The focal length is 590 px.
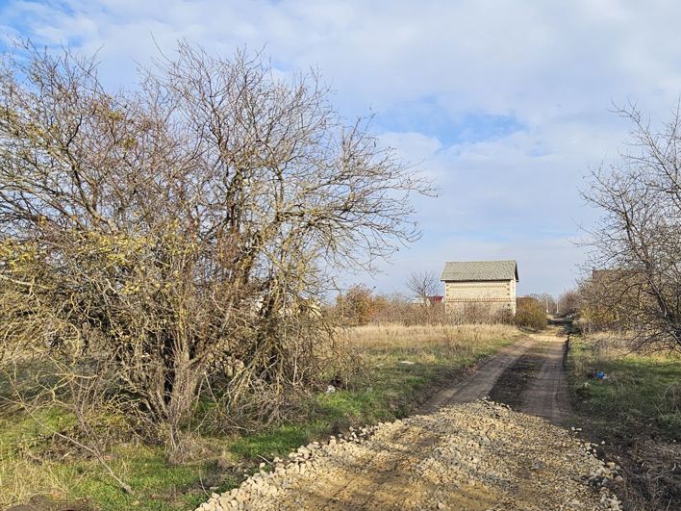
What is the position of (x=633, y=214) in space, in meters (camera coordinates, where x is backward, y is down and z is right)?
(-11.70, -0.87, 6.17)

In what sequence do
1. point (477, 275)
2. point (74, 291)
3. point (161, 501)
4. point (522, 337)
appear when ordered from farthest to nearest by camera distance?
point (477, 275) > point (522, 337) > point (74, 291) > point (161, 501)

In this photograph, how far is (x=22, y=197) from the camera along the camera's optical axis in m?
8.42

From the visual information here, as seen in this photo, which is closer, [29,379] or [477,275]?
[29,379]

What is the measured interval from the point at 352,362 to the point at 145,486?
209 inches

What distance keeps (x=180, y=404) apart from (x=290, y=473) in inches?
93.8

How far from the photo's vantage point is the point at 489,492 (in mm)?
5965

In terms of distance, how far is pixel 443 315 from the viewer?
42.0 metres

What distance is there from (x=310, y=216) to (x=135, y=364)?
10.9 feet

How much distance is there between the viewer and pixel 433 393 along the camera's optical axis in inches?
512

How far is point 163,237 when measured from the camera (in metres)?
7.93

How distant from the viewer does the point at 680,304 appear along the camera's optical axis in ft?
34.6

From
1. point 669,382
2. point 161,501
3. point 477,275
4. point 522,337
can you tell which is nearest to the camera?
point 161,501

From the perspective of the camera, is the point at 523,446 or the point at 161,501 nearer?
the point at 161,501

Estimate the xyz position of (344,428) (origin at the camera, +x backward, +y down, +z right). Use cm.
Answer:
(-908, 264, 9)

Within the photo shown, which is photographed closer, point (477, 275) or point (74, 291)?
point (74, 291)

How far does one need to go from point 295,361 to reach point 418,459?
3146 mm

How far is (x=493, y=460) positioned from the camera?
23.4 feet

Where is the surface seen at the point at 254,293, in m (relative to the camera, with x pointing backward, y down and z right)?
(-9.47, 0.59, -1.30)

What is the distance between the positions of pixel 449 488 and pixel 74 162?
20.4 feet

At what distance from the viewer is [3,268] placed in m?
7.53

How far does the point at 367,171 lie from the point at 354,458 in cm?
476

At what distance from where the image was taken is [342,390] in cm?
1224
